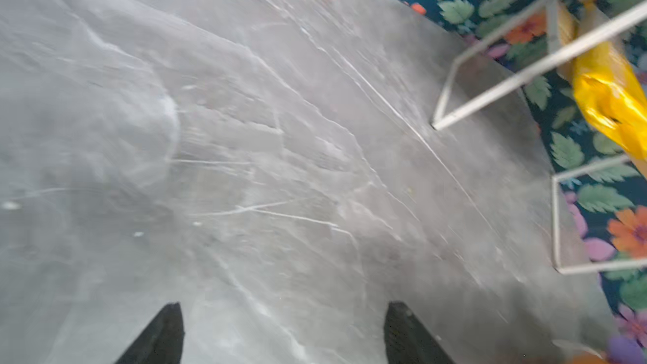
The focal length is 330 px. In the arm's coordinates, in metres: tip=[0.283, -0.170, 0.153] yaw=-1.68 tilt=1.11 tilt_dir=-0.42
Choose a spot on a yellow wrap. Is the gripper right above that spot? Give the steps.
Yellow wrap: at (608, 91)
Where the gripper would land: (157, 339)
Gap right in the image ≈ 0.317 m
Gap up in the image ≈ 0.180 m
Image right, in the arm's axes = (cos(yaw), sin(yaw)) = (cos(-1.68), sin(-1.68)) = (-0.109, -0.994)
Image up, in the arm's axes = (-sin(yaw), cos(yaw)) = (0.994, -0.109)
Move = gap right · image right + gap up · image up = 0.317 · (-0.109, -0.994) + 0.180 · (0.994, -0.109) = (0.144, -0.335) m
New position = tip + move = (0.283, -0.170) + (0.144, -0.335) = (0.427, -0.505) m
Length of the move = √(0.144² + (-0.335)²) = 0.365 m
Lined up (within 0.02 m)? 0.365 ≥ 0.02, so no
